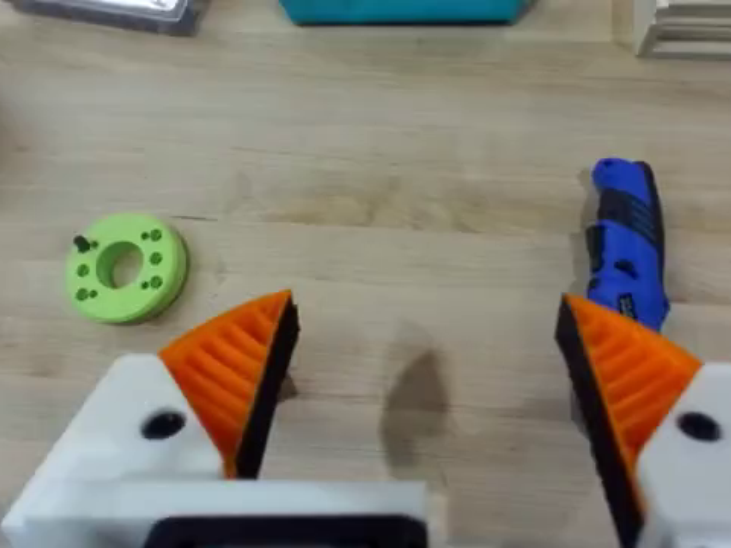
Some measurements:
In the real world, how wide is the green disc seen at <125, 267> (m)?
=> 0.094 m
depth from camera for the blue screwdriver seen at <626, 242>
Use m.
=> 0.393 m
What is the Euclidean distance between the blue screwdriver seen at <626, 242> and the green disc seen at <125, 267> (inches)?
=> 15.2 in
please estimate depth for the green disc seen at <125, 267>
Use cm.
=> 44.7 cm
